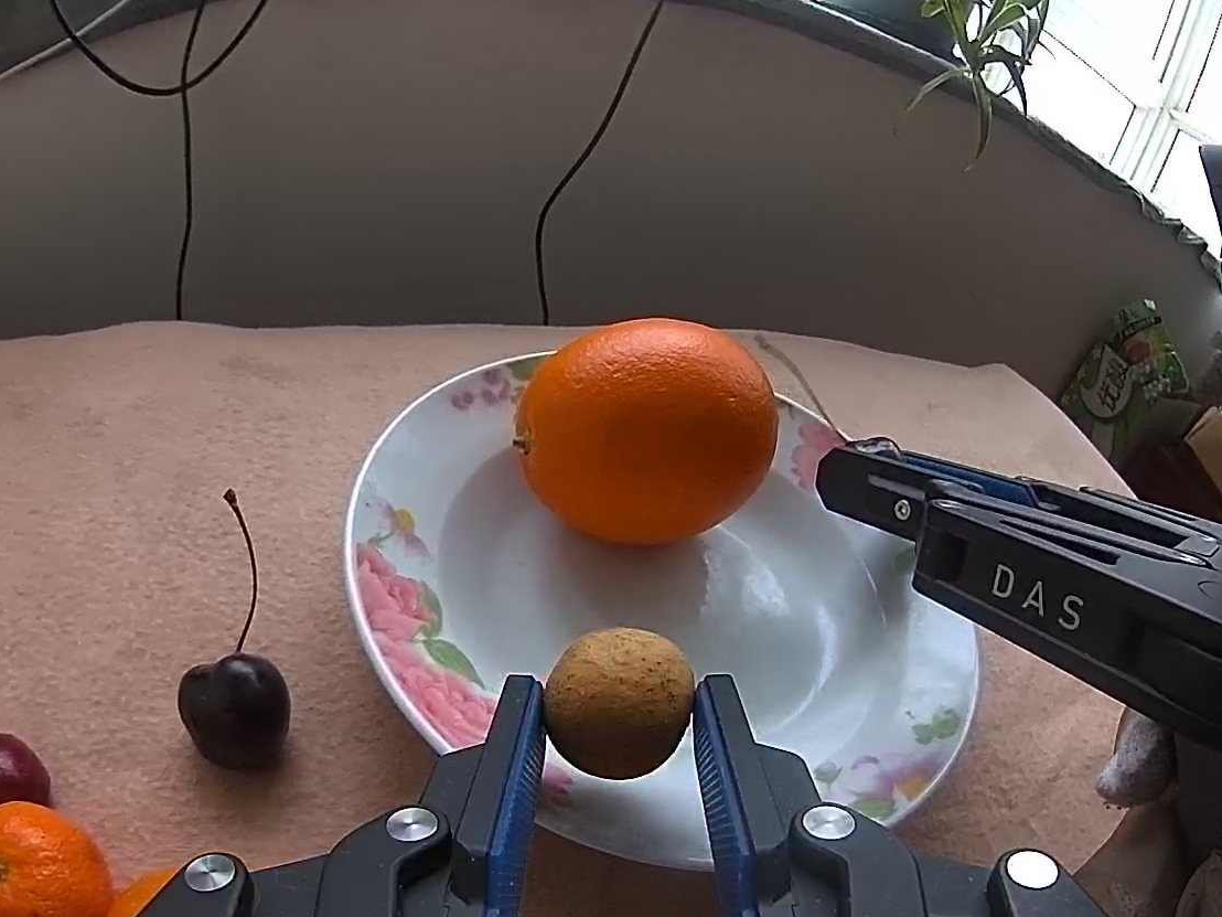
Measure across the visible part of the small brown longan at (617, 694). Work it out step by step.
Physical span ≈ 2.8 cm
Edges: (602, 778), (630, 626)
Span in the image = √((630 − 602)² + (778 − 626)²) = 155 px
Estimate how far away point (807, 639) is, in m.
0.199
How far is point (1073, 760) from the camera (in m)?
0.188
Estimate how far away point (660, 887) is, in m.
0.138
